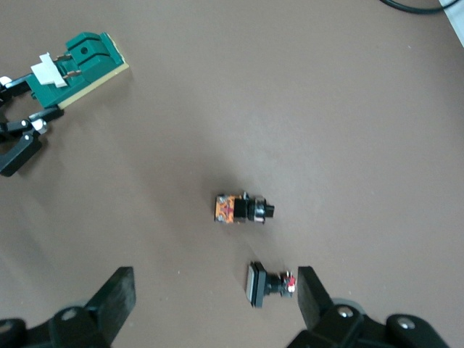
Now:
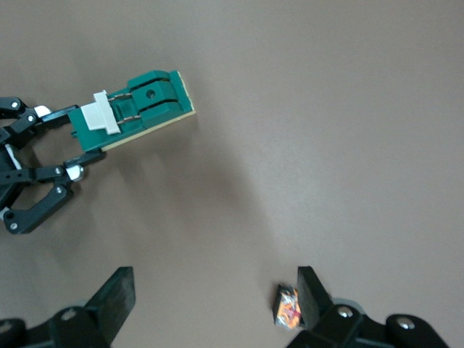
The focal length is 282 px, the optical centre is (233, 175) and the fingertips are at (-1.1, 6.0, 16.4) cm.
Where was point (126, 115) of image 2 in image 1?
[69, 71]
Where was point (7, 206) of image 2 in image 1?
out of view
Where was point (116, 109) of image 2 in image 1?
[61, 68]
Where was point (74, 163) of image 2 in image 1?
[37, 117]
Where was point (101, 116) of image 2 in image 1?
[49, 72]
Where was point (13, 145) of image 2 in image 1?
out of view
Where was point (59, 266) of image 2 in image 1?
[42, 208]
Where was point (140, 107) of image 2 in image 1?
[78, 62]
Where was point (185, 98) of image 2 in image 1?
[116, 54]
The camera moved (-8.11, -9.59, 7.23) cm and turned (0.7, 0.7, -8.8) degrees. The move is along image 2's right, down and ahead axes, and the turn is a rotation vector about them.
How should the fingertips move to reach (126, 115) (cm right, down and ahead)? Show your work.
Match in image 1: (69, 71)
Lens distortion: small
Without the rotation = (69, 71) rotated by (-0.7, -0.7, 8.8) degrees = (83, 50)
Parallax in y = 50 − 115 = -65 px
Pixels from centre = 50 − 175 = -125 px
Depth = (focal length × move down − pixels from centre × move ahead) ÷ parallax = (282 × (-9.59) − (-125) × 7.23) ÷ (-65) = (-2704.38 − (-903.75)) ÷ (-65) = -1800.63 ÷ (-65) = 27.7 cm
Right of the camera ≈ -10.7 cm
Down from the camera ≈ -5.9 cm
From the fingertips = (right, down, depth) − fingertips = (-10.7, -5.9, 27.7) − (-1.1, 6.0, 16.4) = (-9.6, -11.9, 11.3) cm
If I closed now, would that point be between the fingertips? no
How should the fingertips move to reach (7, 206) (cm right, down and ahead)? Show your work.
Match in image 1: out of view, so can't triangulate
Estimated depth ≈ 26.4 cm
Right of the camera ≈ -21.5 cm
Down from the camera ≈ 3.0 cm
From the fingertips = (right, down, depth) − fingertips = (-21.5, 3.0, 26.4) − (-1.1, 6.0, 16.4) = (-20.4, -3.0, 10.0) cm
If I closed now, would that point be between the fingertips? no
